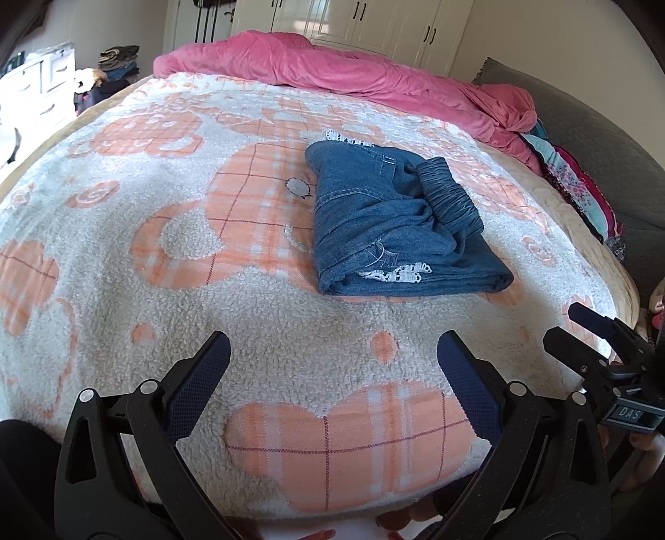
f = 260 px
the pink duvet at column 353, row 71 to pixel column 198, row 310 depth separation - 51.0 cm
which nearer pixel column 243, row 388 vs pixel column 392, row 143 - Pixel column 243, row 388
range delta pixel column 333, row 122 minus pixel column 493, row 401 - 36.5 cm
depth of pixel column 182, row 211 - 18.7 cm
